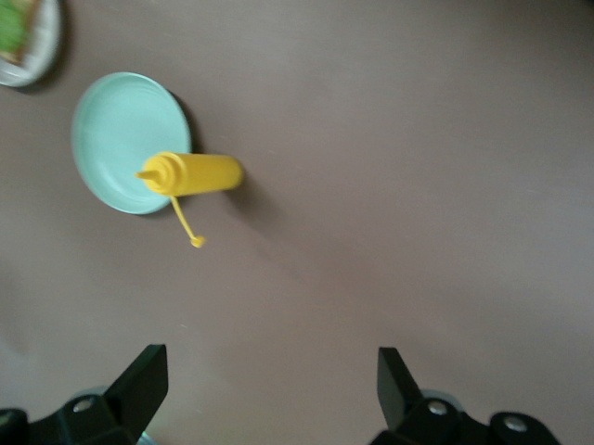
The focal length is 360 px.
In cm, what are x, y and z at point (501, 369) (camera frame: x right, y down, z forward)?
(25.4, 18.2, 44.6)

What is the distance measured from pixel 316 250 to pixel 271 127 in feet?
0.574

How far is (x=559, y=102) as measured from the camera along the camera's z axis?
15.05 inches

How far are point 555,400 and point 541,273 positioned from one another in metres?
0.163

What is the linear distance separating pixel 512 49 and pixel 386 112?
5.73 inches

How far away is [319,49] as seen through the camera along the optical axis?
442 millimetres

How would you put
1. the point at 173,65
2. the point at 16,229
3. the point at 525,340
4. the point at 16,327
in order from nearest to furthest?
the point at 525,340 → the point at 173,65 → the point at 16,229 → the point at 16,327

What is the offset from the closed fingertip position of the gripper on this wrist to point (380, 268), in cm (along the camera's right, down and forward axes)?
(11.6, -0.2, 30.4)

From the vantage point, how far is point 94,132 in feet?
1.783

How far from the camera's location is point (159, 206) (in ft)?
1.696

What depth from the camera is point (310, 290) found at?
0.499m

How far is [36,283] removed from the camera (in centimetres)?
65.1

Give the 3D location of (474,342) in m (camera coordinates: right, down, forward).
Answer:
(0.221, 0.150, 0.450)

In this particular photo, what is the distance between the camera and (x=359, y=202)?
18.13 inches

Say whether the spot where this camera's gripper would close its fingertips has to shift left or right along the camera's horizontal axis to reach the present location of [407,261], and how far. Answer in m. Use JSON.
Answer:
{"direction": "right", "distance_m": 0.149}

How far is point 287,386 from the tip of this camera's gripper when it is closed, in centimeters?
41.7

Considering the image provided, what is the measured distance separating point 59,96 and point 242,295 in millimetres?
429

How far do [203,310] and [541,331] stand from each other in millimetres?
458

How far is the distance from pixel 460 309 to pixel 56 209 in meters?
0.652

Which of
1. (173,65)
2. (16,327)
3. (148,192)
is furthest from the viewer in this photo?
(16,327)

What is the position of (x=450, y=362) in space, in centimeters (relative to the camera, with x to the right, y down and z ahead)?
(19.6, 17.9, 46.2)

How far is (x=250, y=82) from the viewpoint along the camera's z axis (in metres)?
0.473

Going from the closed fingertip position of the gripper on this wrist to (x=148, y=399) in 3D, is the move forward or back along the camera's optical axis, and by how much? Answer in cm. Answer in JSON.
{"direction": "back", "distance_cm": 3.2}

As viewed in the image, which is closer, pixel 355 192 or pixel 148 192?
pixel 355 192

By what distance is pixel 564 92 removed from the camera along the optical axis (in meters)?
0.379

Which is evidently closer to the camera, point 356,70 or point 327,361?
point 356,70
